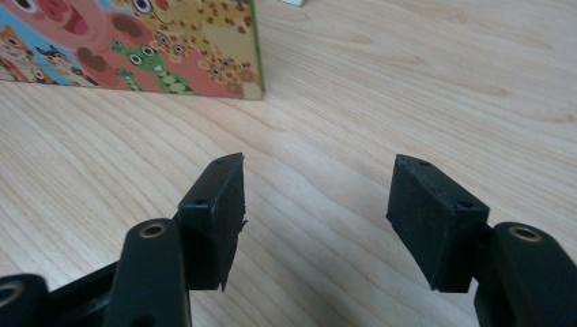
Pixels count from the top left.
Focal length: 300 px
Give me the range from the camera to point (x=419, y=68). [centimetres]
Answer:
17.9 cm
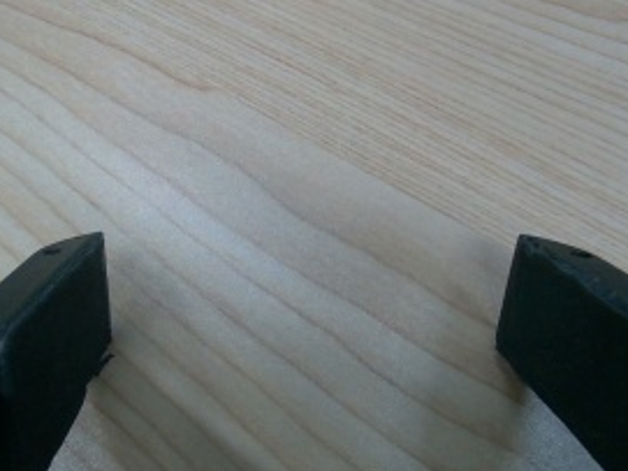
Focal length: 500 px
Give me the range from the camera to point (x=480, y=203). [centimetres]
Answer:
12.4 cm
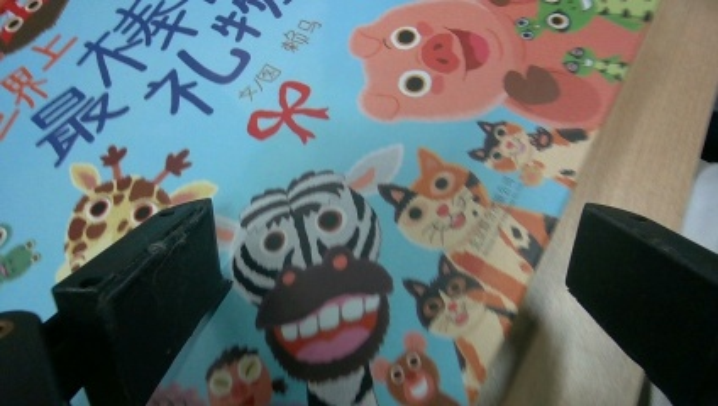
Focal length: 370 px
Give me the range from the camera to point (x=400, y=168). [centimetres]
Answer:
11.5 cm
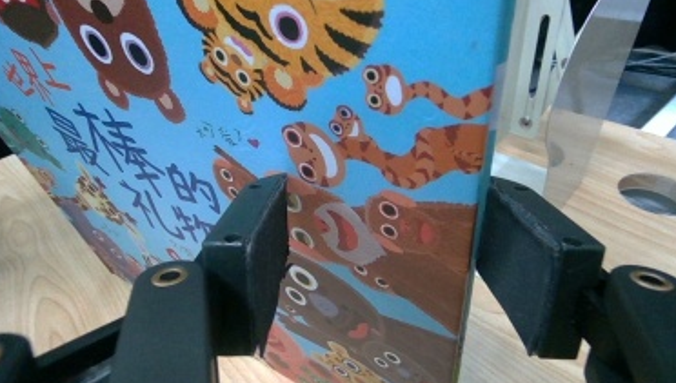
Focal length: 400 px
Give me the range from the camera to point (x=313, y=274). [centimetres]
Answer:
12.8 cm
